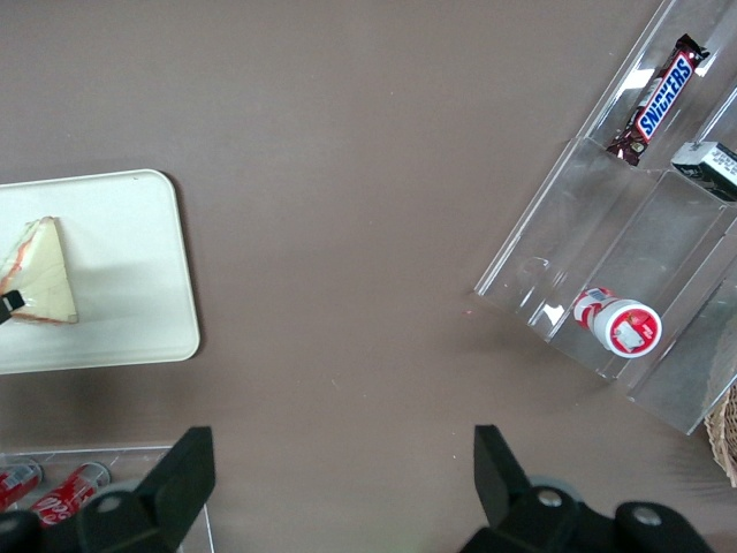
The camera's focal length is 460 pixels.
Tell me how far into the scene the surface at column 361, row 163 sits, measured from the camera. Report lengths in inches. roughly 22.7in
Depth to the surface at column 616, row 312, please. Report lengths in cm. roughly 40.3cm
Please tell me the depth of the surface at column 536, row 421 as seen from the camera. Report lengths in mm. roughly 626mm
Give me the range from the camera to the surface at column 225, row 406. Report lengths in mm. roughly 649mm
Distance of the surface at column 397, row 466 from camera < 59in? yes
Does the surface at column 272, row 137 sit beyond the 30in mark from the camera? no
